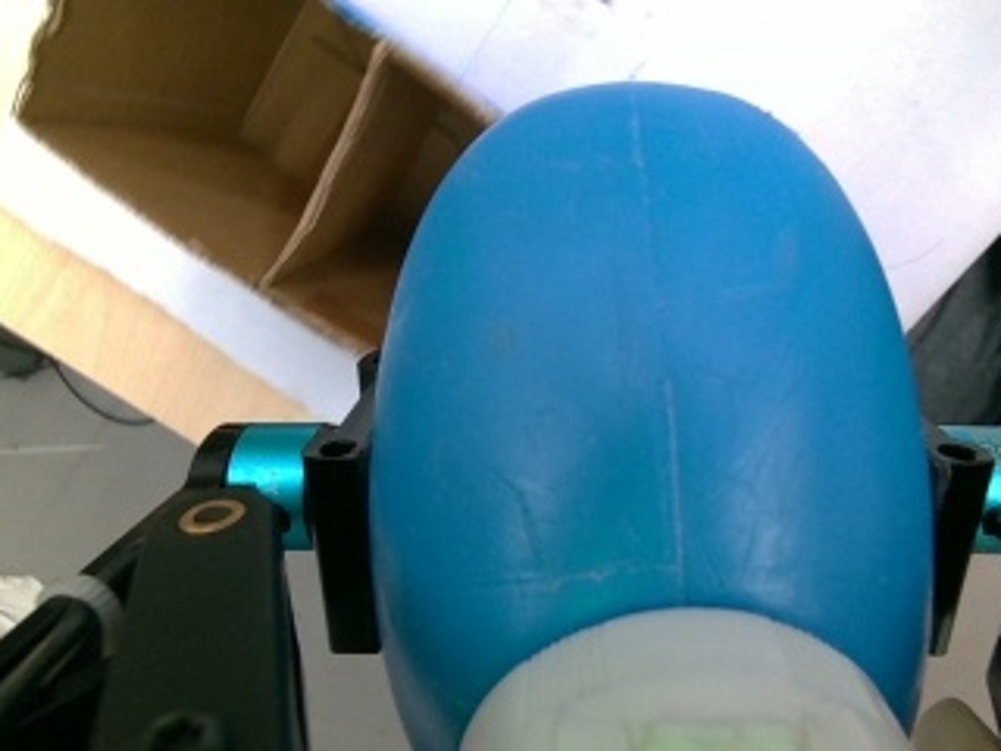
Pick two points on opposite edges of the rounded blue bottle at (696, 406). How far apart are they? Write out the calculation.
Real size: about 6.0 cm
Edge pixels: (375, 426), (912, 394)
Size in the image = sqrt((912 - 375)^2 + (426 - 394)^2) = 538 px
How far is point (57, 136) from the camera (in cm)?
23.5
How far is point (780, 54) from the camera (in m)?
0.362
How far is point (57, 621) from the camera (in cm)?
6.7
